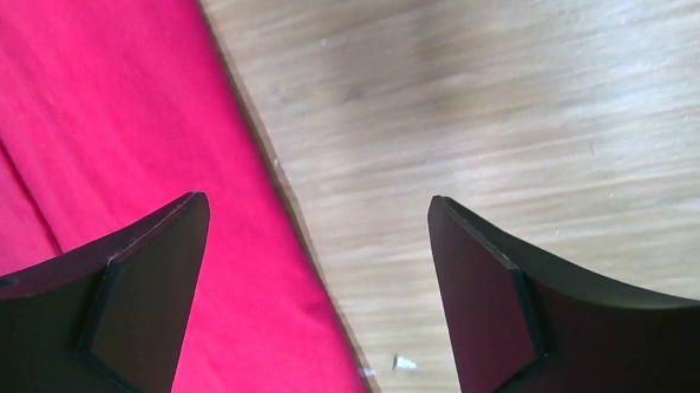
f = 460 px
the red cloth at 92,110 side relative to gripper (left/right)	left
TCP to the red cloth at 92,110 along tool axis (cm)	7.7
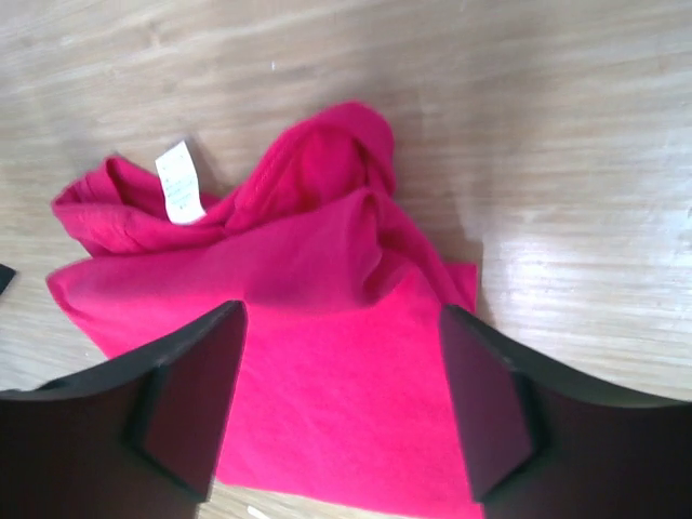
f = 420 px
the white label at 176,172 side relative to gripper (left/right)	left
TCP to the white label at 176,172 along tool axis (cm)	9.7
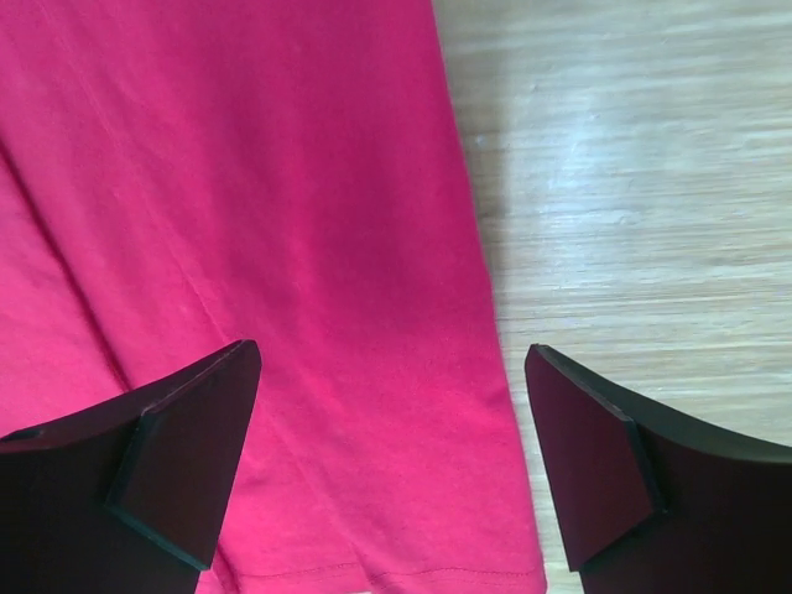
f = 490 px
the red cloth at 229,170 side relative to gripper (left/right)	left
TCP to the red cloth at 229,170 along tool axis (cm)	5.1
